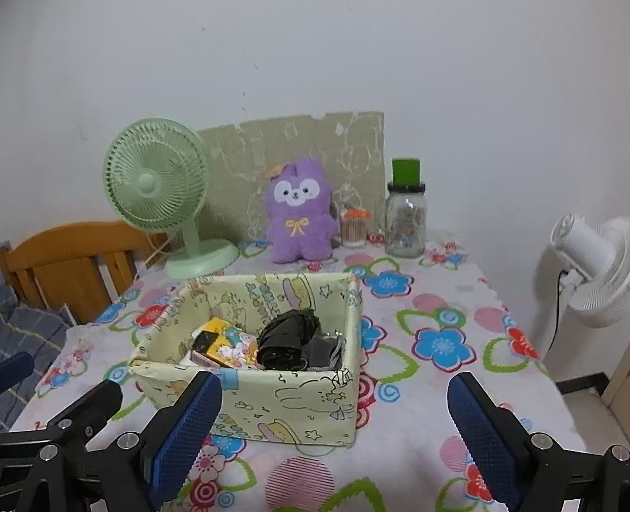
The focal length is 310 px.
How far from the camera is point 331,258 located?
0.609m

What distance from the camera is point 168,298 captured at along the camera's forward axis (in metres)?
0.526

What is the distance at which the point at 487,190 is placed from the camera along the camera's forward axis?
0.645 metres

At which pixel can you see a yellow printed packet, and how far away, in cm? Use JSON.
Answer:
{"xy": [224, 344], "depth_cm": 28.1}

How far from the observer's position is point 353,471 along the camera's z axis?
0.214 meters

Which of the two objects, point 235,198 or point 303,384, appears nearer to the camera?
point 303,384

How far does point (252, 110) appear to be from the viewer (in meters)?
0.629

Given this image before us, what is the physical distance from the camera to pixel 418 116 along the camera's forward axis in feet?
1.977

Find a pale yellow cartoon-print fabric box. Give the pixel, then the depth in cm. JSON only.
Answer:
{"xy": [295, 410], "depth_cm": 21.6}

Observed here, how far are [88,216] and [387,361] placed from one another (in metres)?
0.896

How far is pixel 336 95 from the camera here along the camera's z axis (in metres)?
0.603

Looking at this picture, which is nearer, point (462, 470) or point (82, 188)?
point (462, 470)

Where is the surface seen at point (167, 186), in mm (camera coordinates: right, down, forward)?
(-251, -123, 486)

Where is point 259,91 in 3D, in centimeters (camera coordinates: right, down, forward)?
(-12.4, -36.2, 61.0)

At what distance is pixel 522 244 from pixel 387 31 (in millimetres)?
610

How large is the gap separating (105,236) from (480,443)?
931 mm

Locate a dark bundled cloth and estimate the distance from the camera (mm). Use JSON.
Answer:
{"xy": [285, 339], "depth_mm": 256}

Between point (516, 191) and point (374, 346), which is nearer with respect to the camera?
point (374, 346)

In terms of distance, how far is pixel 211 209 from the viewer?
72.8cm

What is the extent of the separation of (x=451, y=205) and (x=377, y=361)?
1.570 feet

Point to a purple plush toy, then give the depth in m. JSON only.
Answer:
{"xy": [300, 212], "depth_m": 0.591}
